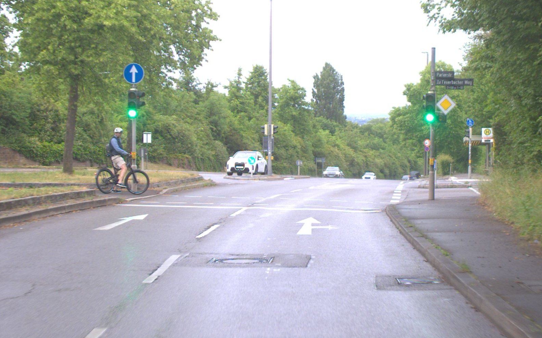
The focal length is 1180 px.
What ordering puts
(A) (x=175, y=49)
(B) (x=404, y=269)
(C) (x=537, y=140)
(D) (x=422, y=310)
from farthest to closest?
(A) (x=175, y=49) > (C) (x=537, y=140) > (B) (x=404, y=269) > (D) (x=422, y=310)

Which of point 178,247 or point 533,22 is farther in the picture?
point 533,22

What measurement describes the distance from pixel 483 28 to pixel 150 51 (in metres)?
13.4

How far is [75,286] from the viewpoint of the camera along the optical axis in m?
11.9

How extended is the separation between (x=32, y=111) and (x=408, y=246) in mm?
59801

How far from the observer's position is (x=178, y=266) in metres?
14.2

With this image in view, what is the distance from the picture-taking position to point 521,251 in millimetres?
14566

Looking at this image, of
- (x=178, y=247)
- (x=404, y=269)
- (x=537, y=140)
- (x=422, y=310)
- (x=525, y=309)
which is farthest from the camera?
(x=537, y=140)

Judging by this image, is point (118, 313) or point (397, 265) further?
point (397, 265)

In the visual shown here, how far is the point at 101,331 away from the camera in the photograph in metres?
9.06

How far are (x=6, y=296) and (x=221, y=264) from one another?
148 inches

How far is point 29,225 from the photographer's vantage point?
67.5 feet

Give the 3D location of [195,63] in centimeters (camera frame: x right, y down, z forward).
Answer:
(-271, -379, 4227)

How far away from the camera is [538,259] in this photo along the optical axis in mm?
13526

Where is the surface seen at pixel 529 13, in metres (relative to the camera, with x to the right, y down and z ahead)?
(5.25, -3.13, 23.92)

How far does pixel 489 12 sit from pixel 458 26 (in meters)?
3.79

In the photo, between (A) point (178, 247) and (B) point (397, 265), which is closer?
(B) point (397, 265)

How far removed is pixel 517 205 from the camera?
20.4 meters

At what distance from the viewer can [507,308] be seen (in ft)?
32.5

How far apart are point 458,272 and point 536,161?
1606 cm

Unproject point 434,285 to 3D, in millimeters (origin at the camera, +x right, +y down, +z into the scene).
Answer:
(1715, 1215, 12366)

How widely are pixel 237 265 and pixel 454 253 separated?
2663mm

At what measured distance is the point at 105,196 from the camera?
2846 centimetres
